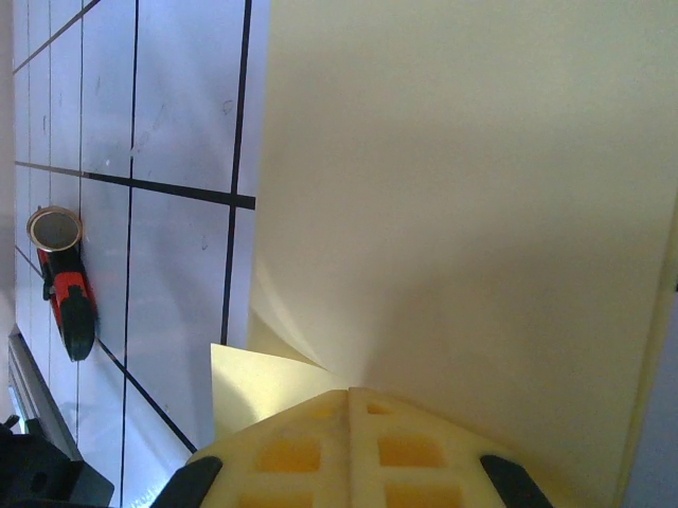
Depth comparison between the spot at (x=406, y=80) and the spot at (x=75, y=247): which is farther? Reply in plain English. -> Of the spot at (x=406, y=80) and the spot at (x=75, y=247), the more remote from the camera is the spot at (x=75, y=247).
Depth comparison between the spot at (x=484, y=64) and the spot at (x=226, y=58): which is farther? Reply in plain English. -> Of the spot at (x=484, y=64) and the spot at (x=226, y=58), the more remote from the camera is the spot at (x=226, y=58).
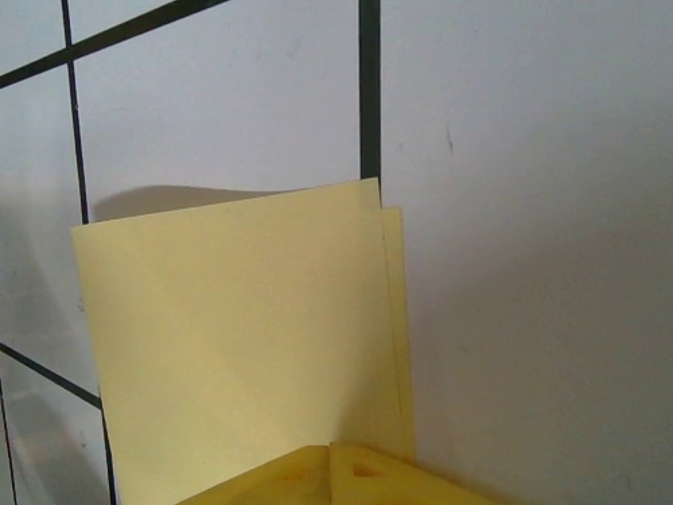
Depth comparison between the spot at (x=427, y=247) and the spot at (x=6, y=353): which is farther? Reply in plain English. -> Of the spot at (x=427, y=247) and the spot at (x=6, y=353), the more remote from the camera is the spot at (x=6, y=353).
Depth comparison between the spot at (x=614, y=294) and the spot at (x=323, y=107): which is farther? Reply in plain English. -> Of the spot at (x=614, y=294) and the spot at (x=323, y=107), the more remote from the camera is the spot at (x=323, y=107).
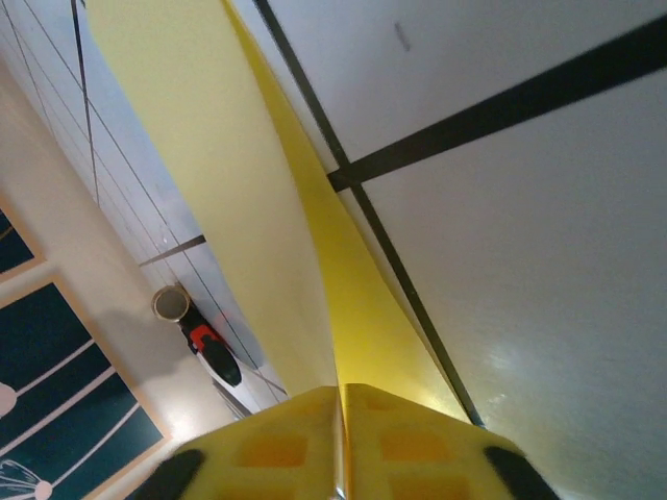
Depth comparison between the spot at (x=498, y=367) and the spot at (x=26, y=148): which is farther? Reply in plain English. -> Of the spot at (x=498, y=367) and the spot at (x=26, y=148), the more remote from the camera is the spot at (x=26, y=148).
Depth comparison between the spot at (x=415, y=416) and the spot at (x=203, y=69): which is farther? Reply in plain English. -> Of the spot at (x=415, y=416) and the spot at (x=203, y=69), the more remote from the camera is the spot at (x=203, y=69).
